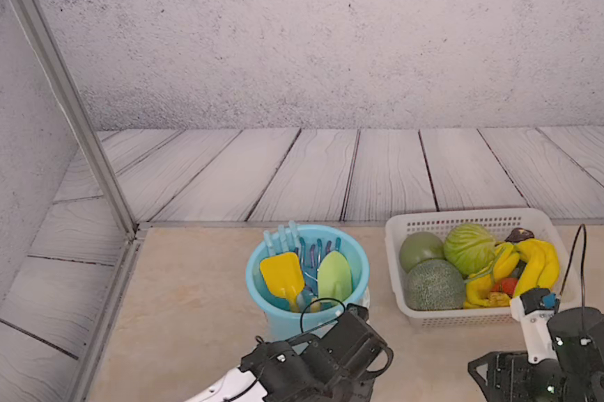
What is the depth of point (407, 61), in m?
0.973
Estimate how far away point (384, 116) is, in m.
1.054
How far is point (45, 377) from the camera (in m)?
0.933
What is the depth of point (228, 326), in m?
1.065
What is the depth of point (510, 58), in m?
0.971
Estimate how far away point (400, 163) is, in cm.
113.6
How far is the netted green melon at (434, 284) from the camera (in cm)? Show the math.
Real size: about 11.0 cm
Edges: (405, 284), (464, 284)
Size in pixels = 464 - 405 = 59 px
Focal length: about 530 px
Distance from the camera = focal length * real size / size in pixels = 530 * 11.0 / 59 = 98.8 cm
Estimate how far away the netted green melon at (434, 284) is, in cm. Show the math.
Real size: about 9.7 cm
Edges: (434, 258), (434, 309)
Size in pixels = 309 - 258 = 51 px
Distance from the camera = focal length * real size / size in pixels = 530 * 9.7 / 51 = 100.8 cm
